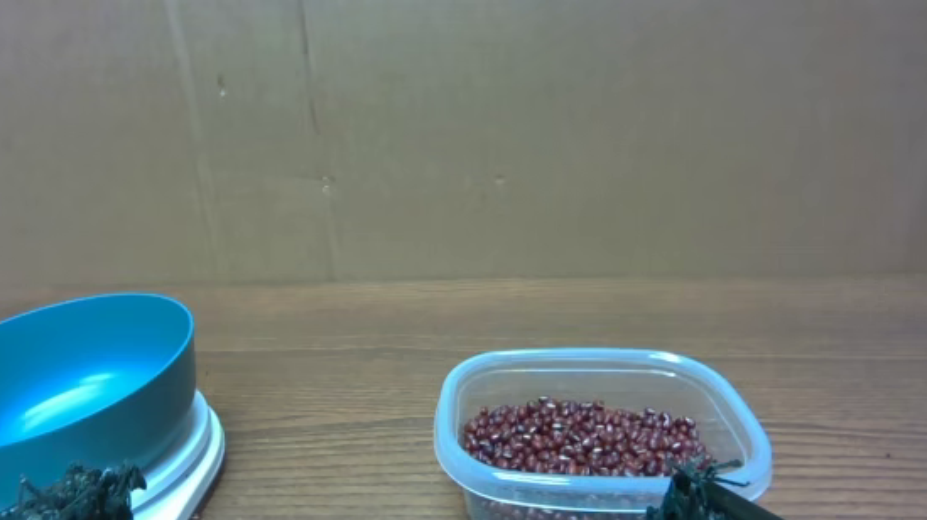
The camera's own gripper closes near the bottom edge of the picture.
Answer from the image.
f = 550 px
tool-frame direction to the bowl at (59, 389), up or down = down
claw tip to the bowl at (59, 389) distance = 37.9 centimetres
